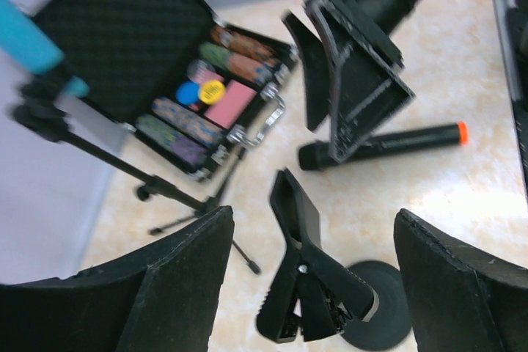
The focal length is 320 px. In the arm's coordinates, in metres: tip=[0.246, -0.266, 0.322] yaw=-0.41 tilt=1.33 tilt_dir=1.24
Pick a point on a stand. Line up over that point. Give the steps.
Stand: pixel (38, 115)
Where the gripper would land: (310, 217)
Error right in the image ≈ -0.226 m
Error up in the image ≈ 0.103 m
Image right, in the arm's axes = (cos(yaw), sin(yaw)) = (cos(-0.41), sin(-0.41)) = (0.917, -0.399)
Image up, in the arm's axes = (-sin(yaw), cos(yaw)) = (0.399, 0.917)
Move = error right × image right + error up × image up = -0.226 × (0.917, -0.399) + 0.103 × (0.399, 0.917) = (-0.166, 0.185) m
Target = tip + move = (0.246, -0.266) + (-0.166, 0.185) = (0.080, -0.081) m
Length of the move = √((-0.166)² + 0.185²) = 0.249 m
Already lined up (within 0.02 m)? 0.249 ≥ 0.02, so no
